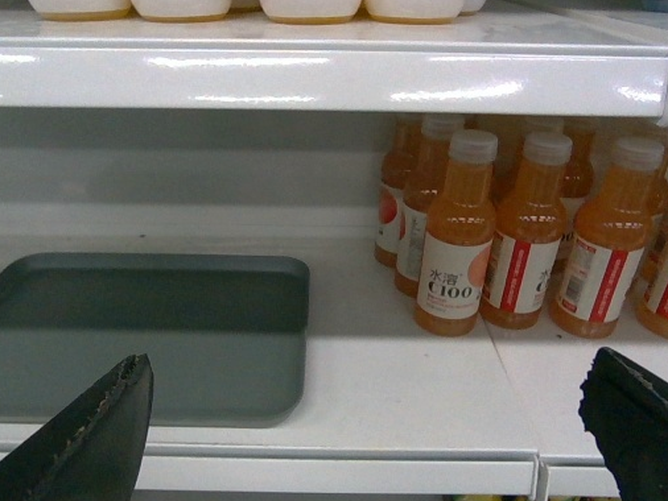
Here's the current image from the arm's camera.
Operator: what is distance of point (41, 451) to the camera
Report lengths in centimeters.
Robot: 7.0 centimeters.
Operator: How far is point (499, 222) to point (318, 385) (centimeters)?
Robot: 22.6 centimeters.
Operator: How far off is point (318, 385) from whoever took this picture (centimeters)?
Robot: 45.6 centimeters.
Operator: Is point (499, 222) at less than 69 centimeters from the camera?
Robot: Yes.
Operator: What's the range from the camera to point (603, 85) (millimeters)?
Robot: 272 millimeters.
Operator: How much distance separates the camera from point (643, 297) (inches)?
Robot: 21.7 inches.
